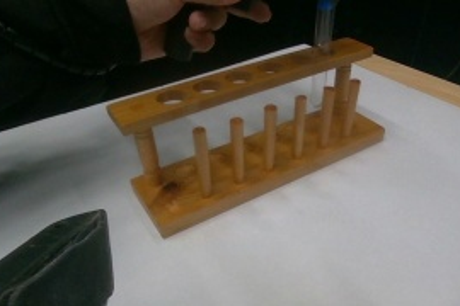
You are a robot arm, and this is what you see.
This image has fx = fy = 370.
What's the grasp width for the wooden peg rack near column 186, row 191?
A: 0.10 meters
B: 0.22 meters
C: 0.48 meters
D: 1.05 meters
A

The wooden peg rack near column 186, row 191 is how far from the camera?
A: 0.15 meters
B: 0.64 meters
C: 0.30 meters
D: 1.33 meters
C

Give the true size of the wooden peg rack near column 186, row 191 along its longest axis.
A: 0.34 meters
B: 0.20 meters
C: 0.58 meters
B

